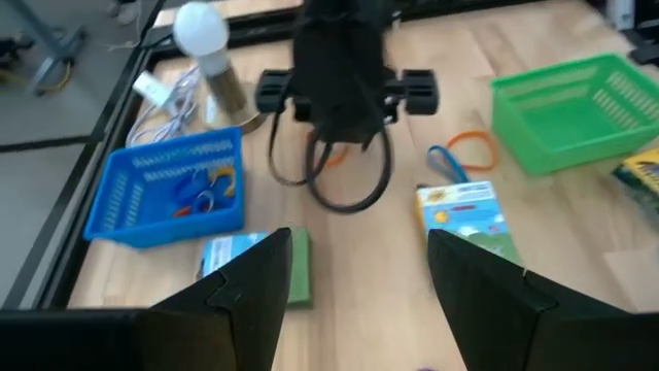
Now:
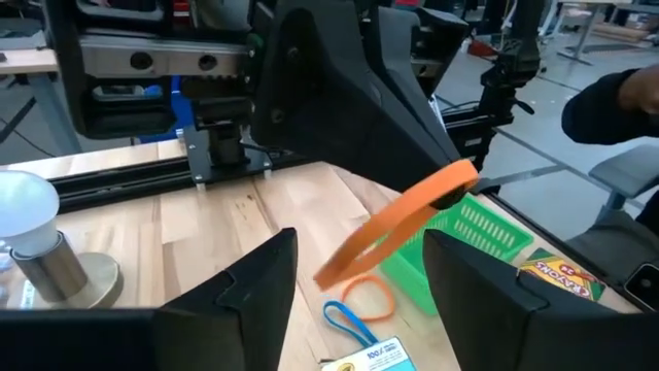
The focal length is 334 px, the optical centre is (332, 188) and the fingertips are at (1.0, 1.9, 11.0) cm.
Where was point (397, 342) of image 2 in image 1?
[488, 185]
